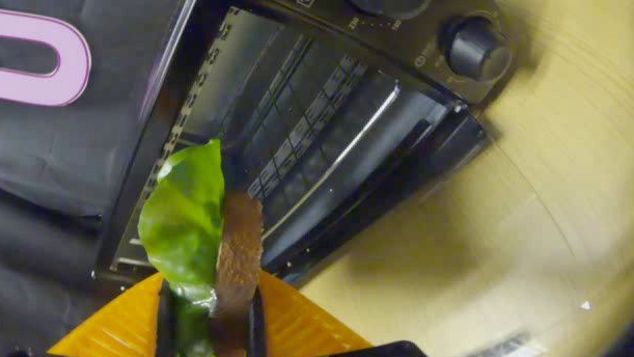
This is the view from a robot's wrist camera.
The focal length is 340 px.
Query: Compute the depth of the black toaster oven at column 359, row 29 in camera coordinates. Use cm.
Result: 13.0 centimeters
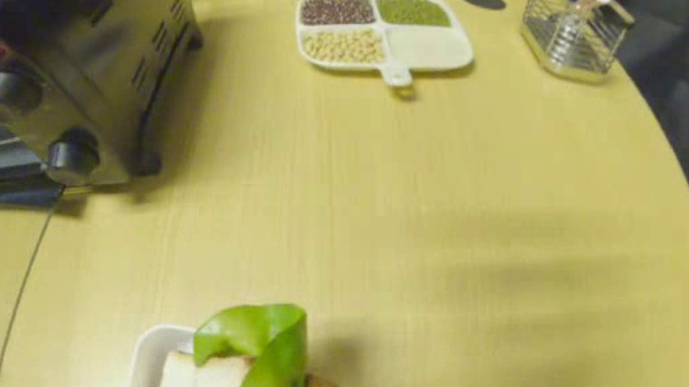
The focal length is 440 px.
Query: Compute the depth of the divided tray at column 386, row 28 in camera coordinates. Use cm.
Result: 41.5 centimeters
